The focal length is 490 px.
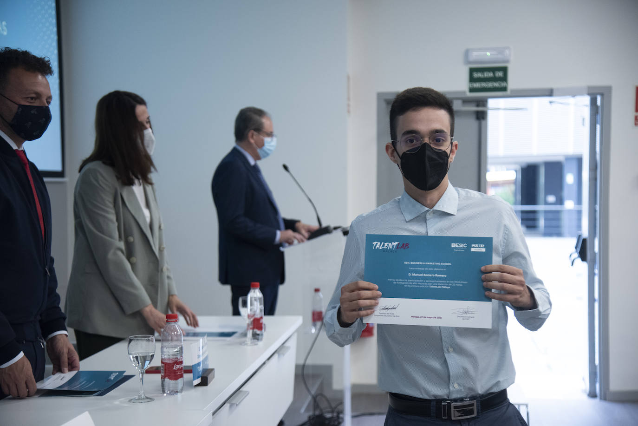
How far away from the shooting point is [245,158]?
3.00 metres

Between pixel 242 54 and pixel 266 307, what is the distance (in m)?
2.17

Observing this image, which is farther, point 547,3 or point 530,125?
point 530,125

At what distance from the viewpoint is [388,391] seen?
1.27m

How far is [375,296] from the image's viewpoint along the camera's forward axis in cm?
115

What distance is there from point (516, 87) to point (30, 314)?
12.1 feet

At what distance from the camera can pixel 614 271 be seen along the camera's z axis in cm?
383

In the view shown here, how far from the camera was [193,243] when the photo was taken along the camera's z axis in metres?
4.10

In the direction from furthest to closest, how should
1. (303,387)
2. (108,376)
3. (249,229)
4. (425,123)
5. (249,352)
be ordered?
(303,387) > (249,229) > (249,352) > (108,376) > (425,123)

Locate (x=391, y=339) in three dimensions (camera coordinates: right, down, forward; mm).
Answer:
(186, 327, 1267)

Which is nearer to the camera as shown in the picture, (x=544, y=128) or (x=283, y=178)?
(x=283, y=178)

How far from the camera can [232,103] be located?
403 cm

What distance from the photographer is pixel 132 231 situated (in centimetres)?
207

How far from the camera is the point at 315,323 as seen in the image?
294 centimetres

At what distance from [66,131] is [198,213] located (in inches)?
53.0

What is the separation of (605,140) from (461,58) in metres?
1.29

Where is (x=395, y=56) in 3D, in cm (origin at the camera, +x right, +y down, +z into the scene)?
(62, -127, 399)

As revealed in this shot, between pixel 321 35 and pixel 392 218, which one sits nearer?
pixel 392 218

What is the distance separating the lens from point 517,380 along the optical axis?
4.18 meters

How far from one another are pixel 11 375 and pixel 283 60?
3.18 meters

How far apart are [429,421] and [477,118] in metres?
3.31

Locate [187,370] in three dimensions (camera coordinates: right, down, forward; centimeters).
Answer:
(-43, 52, 161)

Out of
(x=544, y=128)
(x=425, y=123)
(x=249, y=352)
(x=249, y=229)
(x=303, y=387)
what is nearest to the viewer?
(x=425, y=123)
